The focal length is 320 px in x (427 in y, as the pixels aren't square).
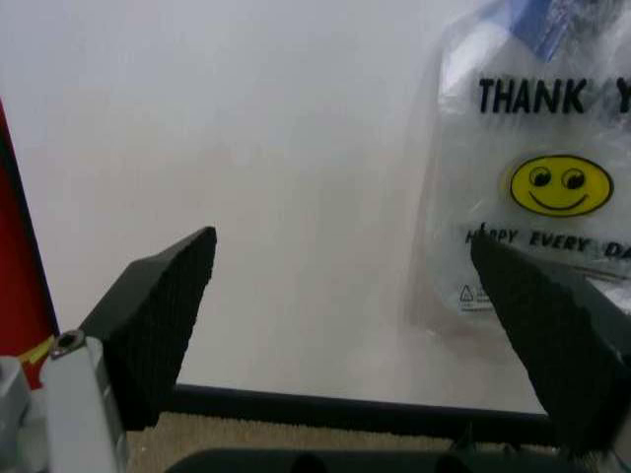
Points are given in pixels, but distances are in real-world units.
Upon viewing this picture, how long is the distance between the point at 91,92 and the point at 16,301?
34.9 cm

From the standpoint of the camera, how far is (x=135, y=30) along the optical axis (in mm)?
456

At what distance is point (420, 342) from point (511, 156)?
0.944 feet

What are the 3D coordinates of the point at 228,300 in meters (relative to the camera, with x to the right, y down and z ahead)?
(-0.154, 0.085, 0.582)

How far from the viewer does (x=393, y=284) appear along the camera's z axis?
559 millimetres

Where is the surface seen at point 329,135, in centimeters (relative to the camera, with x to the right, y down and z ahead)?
(2.6, -11.6, 48.7)

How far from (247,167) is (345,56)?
19.2 cm

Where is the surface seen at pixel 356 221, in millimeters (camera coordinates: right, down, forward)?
(71, -20, 525)

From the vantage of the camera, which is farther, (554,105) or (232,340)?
(232,340)

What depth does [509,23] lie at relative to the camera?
399mm

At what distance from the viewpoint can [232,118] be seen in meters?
0.49

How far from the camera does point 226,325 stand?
0.60 metres

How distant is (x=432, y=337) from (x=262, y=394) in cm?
34.9

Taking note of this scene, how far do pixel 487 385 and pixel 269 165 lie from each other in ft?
1.73

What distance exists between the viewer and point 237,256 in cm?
55.5

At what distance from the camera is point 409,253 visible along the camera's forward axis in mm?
537

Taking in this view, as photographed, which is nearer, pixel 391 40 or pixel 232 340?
pixel 391 40

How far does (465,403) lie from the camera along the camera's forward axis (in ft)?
2.13

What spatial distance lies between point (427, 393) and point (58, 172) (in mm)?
735

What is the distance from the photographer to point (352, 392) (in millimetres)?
654

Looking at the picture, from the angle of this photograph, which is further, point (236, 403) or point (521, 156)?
point (236, 403)
